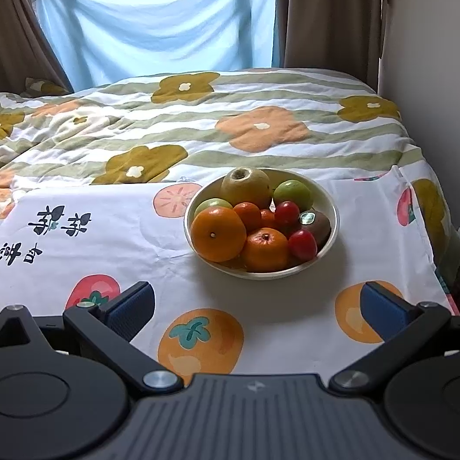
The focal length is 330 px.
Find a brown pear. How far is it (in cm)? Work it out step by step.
Location: (246, 185)
Endpoints: (220, 184), (271, 189)
Apparent span = √((271 − 220)² + (189 − 184)²) = 51 px
True span ≈ 6.9 cm
Distance from the camera = focal length × true span / apparent span = 330 × 6.9 / 51 = 44.6 cm
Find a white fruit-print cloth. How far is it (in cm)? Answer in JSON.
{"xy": [146, 258], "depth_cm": 41.7}
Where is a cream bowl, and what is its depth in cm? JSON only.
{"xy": [326, 241], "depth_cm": 39.9}
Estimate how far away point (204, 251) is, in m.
0.350
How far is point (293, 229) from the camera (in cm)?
39.3
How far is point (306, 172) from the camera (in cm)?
83.4
